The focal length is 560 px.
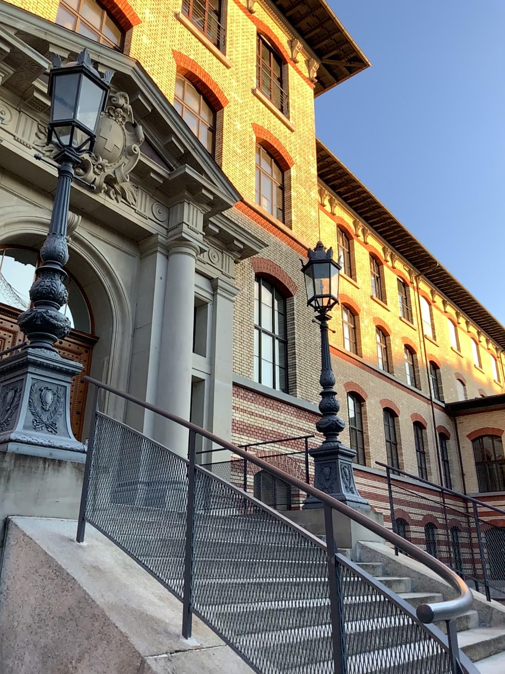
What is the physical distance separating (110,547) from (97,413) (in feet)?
2.77

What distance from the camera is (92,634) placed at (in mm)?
2641

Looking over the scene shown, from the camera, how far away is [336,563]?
204 cm

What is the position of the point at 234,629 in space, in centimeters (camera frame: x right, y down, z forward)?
(-7, 129, 241)

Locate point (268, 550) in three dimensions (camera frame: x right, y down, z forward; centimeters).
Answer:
(7, 93, 237)

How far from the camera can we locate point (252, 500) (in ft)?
8.17

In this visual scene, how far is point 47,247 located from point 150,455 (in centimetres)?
227

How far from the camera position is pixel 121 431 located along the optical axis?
3471 millimetres

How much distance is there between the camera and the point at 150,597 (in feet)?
9.34

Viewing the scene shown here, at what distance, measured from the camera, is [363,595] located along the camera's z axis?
6.23 ft

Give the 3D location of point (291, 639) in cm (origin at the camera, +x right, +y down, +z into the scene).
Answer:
(15, 118, 213)

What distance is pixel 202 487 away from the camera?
9.14 ft

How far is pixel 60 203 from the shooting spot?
15.6 ft

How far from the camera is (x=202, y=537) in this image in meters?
2.72

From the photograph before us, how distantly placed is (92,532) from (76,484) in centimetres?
45
